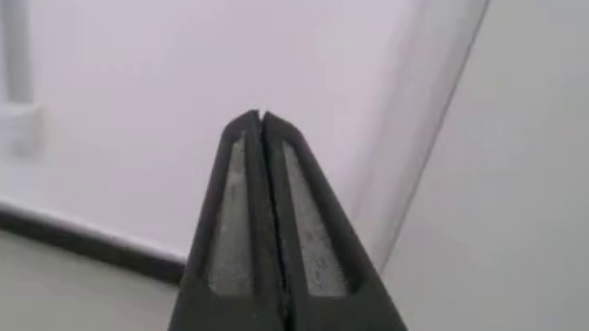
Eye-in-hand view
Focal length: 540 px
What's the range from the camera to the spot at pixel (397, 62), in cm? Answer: I'd estimate 64.0 cm.
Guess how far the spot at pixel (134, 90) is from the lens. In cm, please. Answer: Roughly 70.7 cm from the viewpoint.
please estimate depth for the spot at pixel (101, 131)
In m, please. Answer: It's roughly 0.751 m from the lens.
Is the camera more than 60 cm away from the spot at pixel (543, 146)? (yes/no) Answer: no
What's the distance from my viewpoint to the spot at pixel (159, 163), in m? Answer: I'd say 0.767 m.
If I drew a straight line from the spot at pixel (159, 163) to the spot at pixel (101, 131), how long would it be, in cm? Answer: Roughly 9.7 cm in a straight line.
